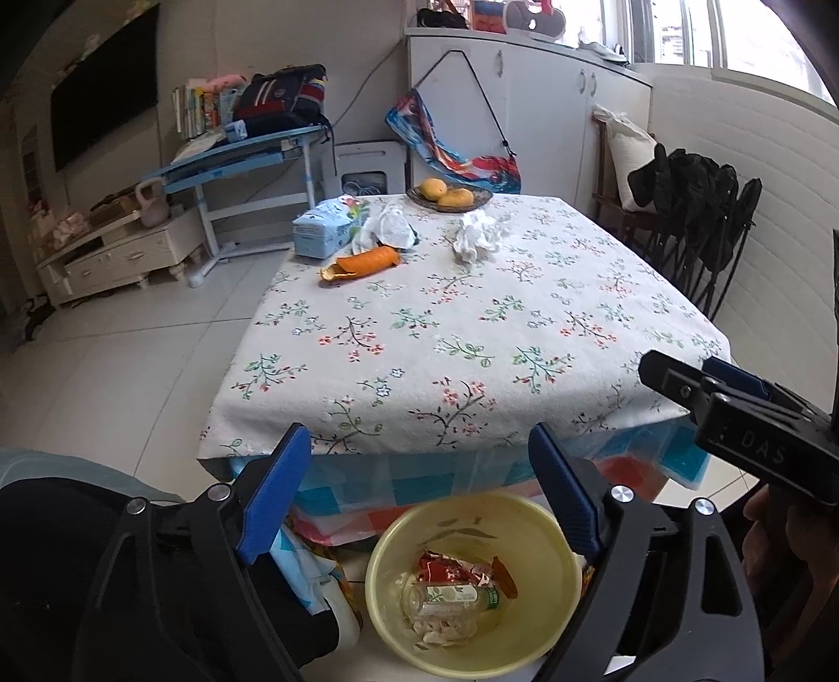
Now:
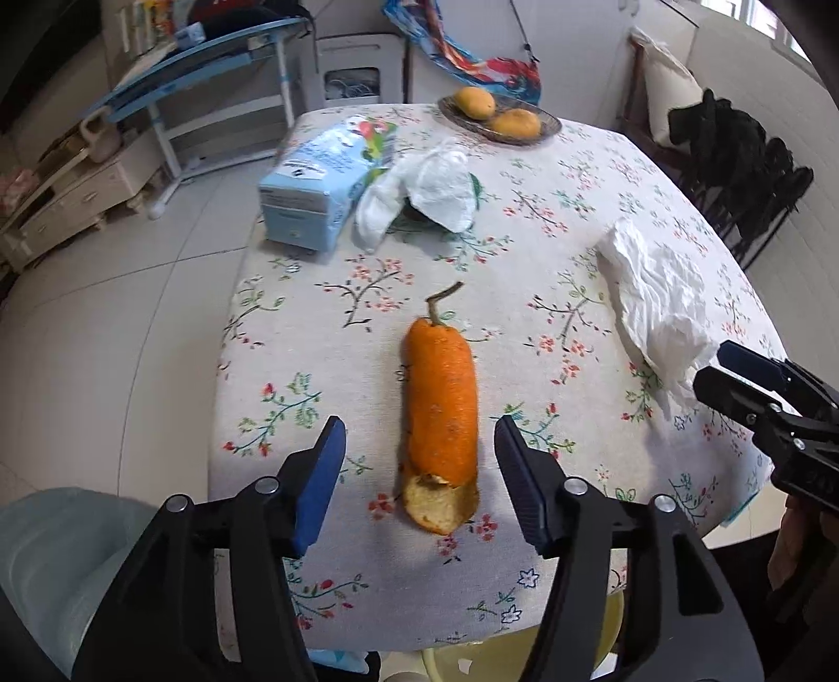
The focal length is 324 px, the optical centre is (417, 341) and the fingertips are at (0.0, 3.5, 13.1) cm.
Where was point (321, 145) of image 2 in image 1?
[324, 207]
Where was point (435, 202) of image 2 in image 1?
[392, 239]
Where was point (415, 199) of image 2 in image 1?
[382, 239]
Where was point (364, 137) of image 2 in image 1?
[349, 206]
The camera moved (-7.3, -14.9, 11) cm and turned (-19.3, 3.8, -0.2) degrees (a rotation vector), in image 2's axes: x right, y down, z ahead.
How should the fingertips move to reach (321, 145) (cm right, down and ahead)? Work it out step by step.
In image 1: (324, 207)
Lens distortion: significant, but it mostly cancels in the depth
Corrected for the turn = (324, 207) rotated by (19.3, -3.8, 0.2) degrees = (275, 45)
Parallax in y = 45 - 145 = -100 px
Pixels from centre = 45 - 341 = -296 px
Depth = (focal length * move down - pixels from centre * move ahead) / parallax = (324 * (-14.9) - (-296) * 11) / (-100) = (-4827.6 - (-3256)) / (-100) = -1571.6 / (-100) = 15.7 cm
Right of the camera ≈ -5.6 cm
Down from the camera ≈ -11.4 cm
Offset = (right, down, depth) - fingertips = (-5.6, -11.4, 15.7) - (0.0, 3.5, 13.1) = (-5.6, -14.9, 2.6) cm
Is that point where the fingertips would close? no
